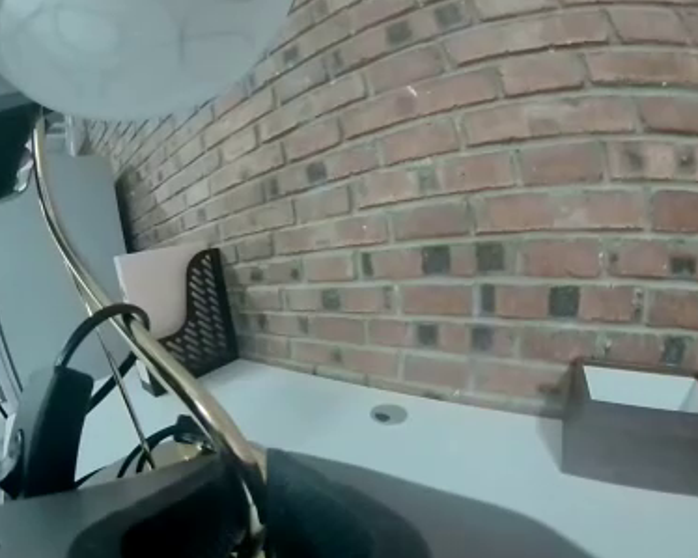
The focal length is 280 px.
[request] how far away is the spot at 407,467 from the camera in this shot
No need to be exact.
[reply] 32 cm
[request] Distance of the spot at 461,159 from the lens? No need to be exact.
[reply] 40 cm
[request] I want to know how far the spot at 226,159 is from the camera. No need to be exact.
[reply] 59 cm
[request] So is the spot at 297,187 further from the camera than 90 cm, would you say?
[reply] No
